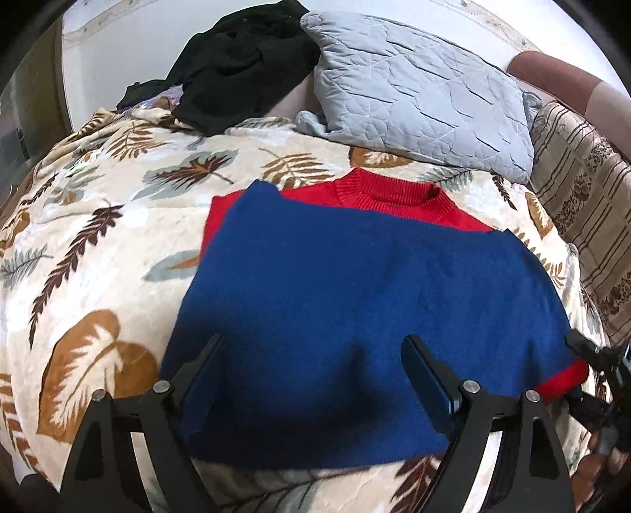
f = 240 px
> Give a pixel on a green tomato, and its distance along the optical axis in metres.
Not in frame
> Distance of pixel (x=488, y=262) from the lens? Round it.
0.21 m
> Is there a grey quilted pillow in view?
Yes
